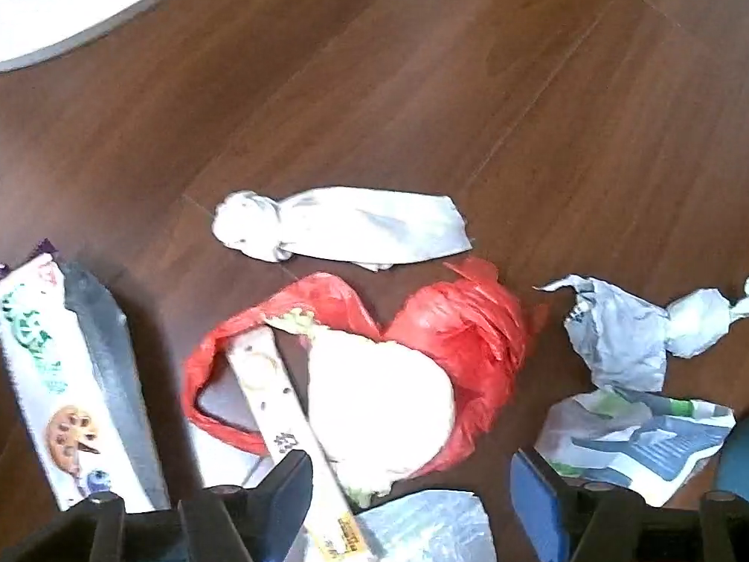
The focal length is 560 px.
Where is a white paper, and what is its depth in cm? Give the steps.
Position in the image: (367, 227)
Opposite edges: (215, 217), (466, 237)
Size in pixels = √((466 − 215)² + (237 − 217)²) = 252 px
Actual size ≈ 15.5 cm
Depth = focal length × actual size / size in pixels = 560 × 15.5 / 252 = 34.4 cm
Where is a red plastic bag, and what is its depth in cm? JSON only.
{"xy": [470, 324], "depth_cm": 29.8}
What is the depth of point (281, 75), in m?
0.356
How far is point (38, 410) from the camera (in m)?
0.246
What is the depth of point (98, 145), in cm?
32.4
